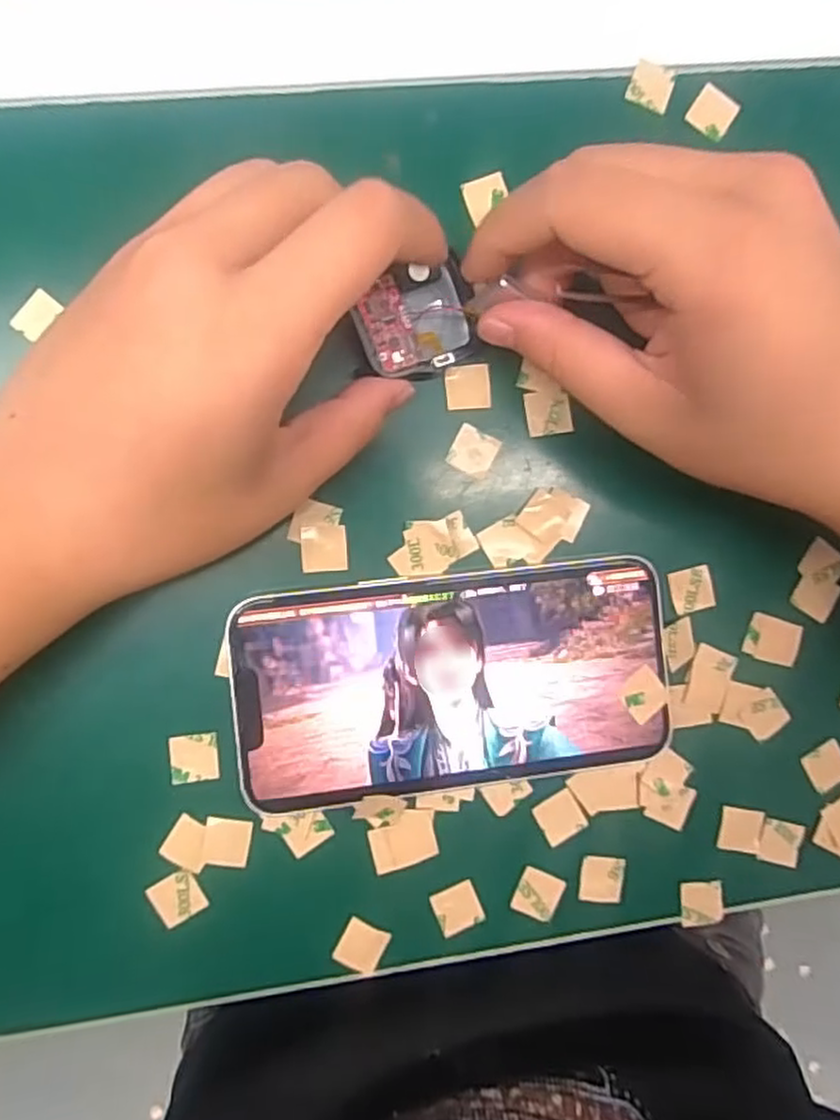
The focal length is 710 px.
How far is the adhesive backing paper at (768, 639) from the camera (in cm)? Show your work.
Opposite edges: (746, 632), (800, 649)
Actual span across the line of sight ~ 2.0 cm
Apparent span = sqrt((800 - 746)**2 + (649 - 632)**2) = 57 px
Distance = focal length * actual span / apparent span = 710 * 2.0 / 57 = 24.9 cm
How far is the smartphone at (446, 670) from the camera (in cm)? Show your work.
Opposite edges: (234, 709), (664, 659)
Actual span across the line of sight ~ 14.5 cm
Apparent span = sqrt((664 - 234)**2 + (709 - 659)**2) = 433 px
Distance = focal length * actual span / apparent span = 710 * 14.5 / 433 = 23.8 cm
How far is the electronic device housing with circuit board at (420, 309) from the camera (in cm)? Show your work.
Opposite edges: (358, 337), (472, 295)
Actual span across the line of sight ~ 4.0 cm
Apparent span = sqrt((472 - 358)**2 + (337 - 295)**2) = 121 px
Distance = focal length * actual span / apparent span = 710 * 4.0 / 121 = 23.5 cm
